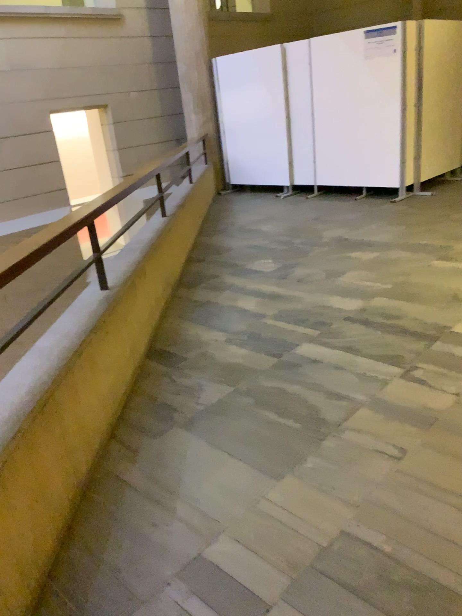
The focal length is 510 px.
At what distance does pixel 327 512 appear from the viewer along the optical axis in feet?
5.79

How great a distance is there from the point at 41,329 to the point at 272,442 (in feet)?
3.57

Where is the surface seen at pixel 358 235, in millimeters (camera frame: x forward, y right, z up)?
(4926, 1235, 628)

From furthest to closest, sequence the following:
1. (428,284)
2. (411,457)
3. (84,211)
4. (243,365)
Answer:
(428,284)
(243,365)
(84,211)
(411,457)

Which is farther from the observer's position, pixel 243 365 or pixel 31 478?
pixel 243 365

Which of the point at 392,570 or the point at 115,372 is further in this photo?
the point at 115,372

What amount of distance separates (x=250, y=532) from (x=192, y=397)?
923 millimetres

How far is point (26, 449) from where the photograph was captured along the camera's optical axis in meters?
1.60

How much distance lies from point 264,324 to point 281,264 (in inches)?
47.5

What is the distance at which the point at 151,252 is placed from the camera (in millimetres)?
3674

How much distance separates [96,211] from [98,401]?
0.96 meters

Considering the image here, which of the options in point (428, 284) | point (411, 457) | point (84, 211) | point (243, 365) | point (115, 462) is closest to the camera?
point (411, 457)

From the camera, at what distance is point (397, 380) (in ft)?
8.17

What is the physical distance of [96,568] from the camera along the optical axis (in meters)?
1.65

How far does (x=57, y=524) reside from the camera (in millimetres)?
1779

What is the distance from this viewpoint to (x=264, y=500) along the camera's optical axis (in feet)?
6.07

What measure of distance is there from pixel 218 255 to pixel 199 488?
10.0 feet

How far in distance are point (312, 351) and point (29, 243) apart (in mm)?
1616

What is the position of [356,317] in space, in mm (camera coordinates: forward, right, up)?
(3215, 791, -103)

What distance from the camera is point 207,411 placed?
7.95 feet

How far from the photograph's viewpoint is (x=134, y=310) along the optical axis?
2998 millimetres

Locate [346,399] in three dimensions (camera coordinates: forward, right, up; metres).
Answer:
(2.39, 0.54, -0.46)

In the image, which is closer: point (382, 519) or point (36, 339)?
point (382, 519)
